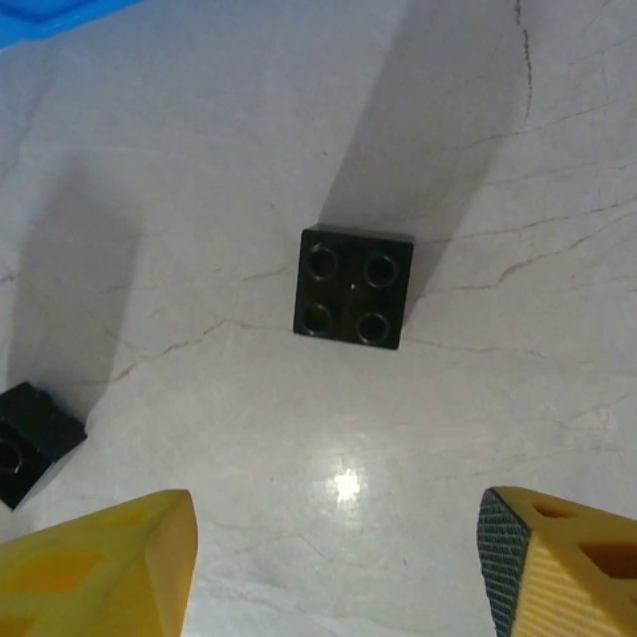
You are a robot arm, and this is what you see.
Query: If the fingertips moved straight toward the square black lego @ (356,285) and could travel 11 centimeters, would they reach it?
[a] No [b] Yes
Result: [b] Yes
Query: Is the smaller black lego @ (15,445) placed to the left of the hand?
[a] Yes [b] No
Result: [a] Yes
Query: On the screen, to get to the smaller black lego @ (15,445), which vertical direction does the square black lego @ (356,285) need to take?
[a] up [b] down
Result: [b] down
